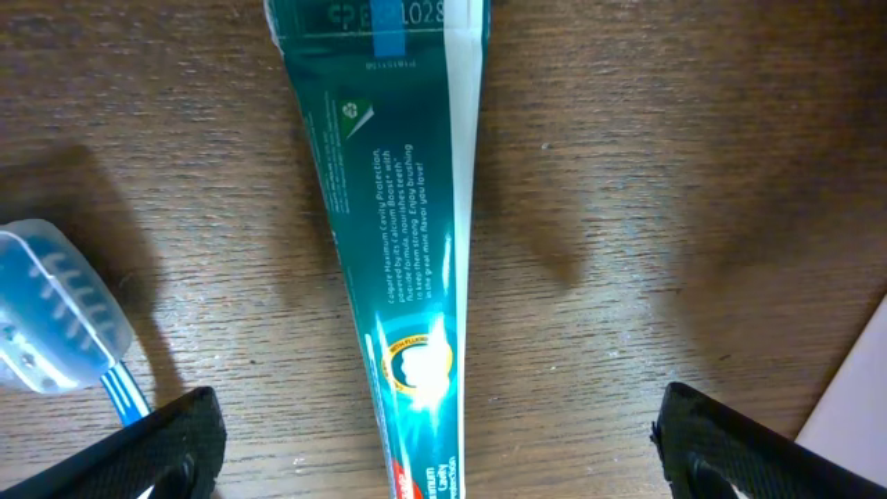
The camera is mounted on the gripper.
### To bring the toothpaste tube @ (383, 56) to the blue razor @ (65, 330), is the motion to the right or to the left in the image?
Left.

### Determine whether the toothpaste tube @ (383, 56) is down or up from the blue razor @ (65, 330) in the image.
Up.

